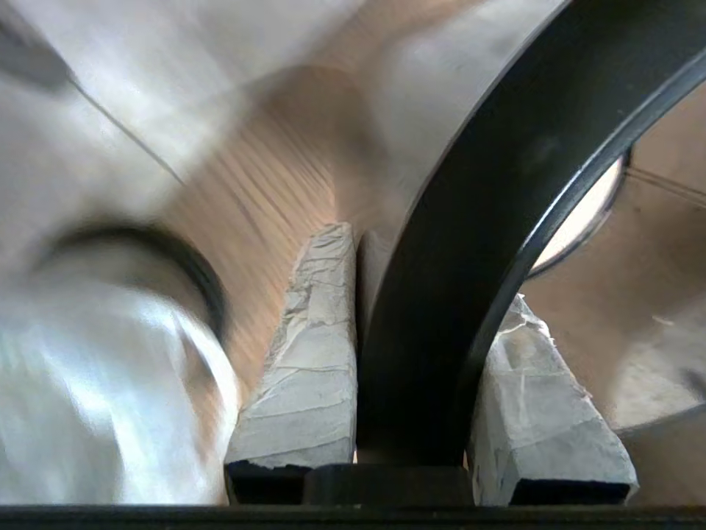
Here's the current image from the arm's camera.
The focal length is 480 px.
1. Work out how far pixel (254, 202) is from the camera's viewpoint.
21.4 inches.
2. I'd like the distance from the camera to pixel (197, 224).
21.2 inches.
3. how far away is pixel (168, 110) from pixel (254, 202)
5.2 inches.
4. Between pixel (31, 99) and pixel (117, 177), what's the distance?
4.3 inches.
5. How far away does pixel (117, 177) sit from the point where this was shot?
20.2 inches.
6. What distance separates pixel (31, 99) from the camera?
19.1 inches.
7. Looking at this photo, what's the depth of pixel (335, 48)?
20.8 inches.
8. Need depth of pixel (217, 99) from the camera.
20.3 inches.
